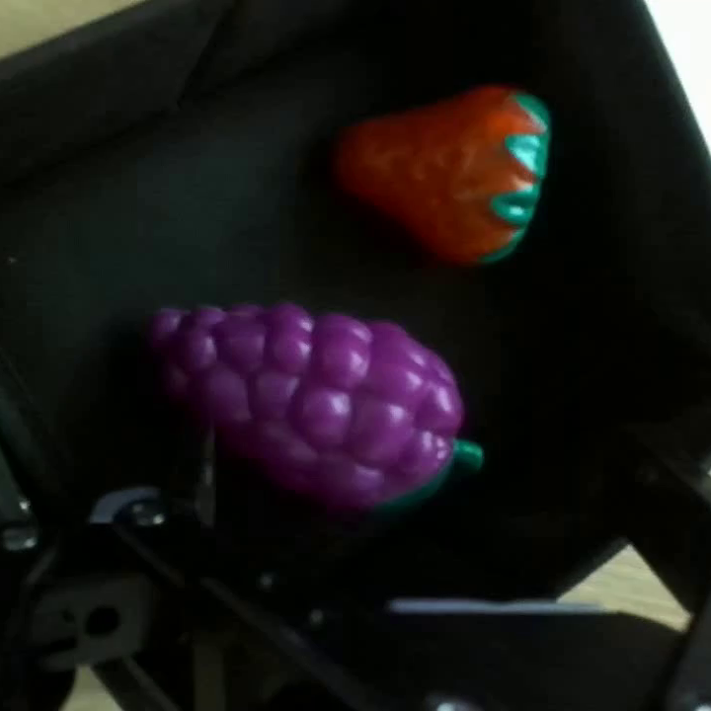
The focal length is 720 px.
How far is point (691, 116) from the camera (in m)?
0.179
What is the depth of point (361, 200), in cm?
19.6
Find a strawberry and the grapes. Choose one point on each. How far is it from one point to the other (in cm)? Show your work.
Strawberry: pixel (437, 178), depth ≈ 18.6 cm
Grapes: pixel (318, 404), depth ≈ 15.7 cm
Difference in the image plane ≈ 6.5 cm
Depth difference = 18.6 - 15.7 = 2.9 cm
Straight-line distance = sqrt(difference in the image plane^2 + depth difference^2) = sqrt(6.5^2 + 2.9^2) = 7.1 cm
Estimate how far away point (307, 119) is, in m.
0.197
